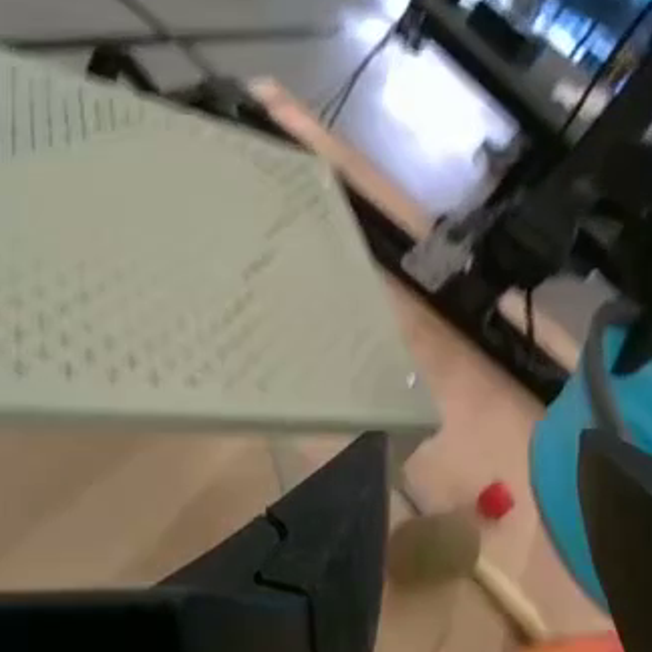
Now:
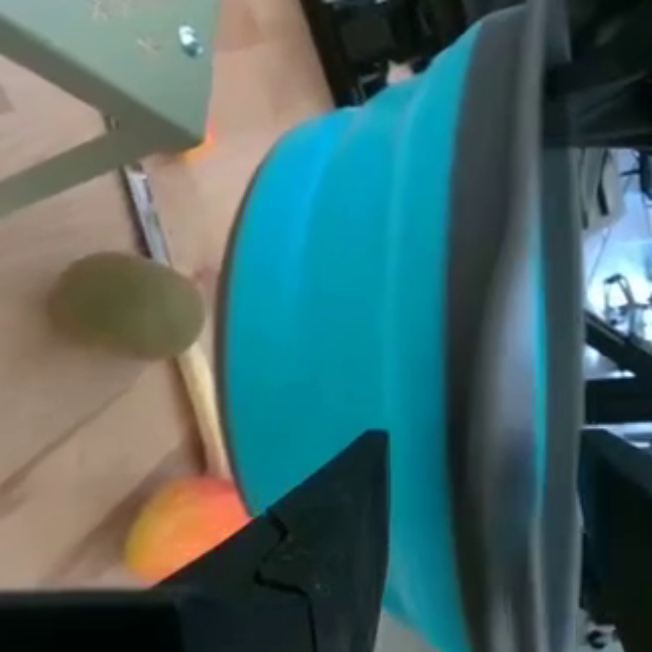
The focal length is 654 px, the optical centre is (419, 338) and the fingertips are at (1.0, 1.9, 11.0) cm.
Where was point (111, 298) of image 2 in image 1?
[420, 549]
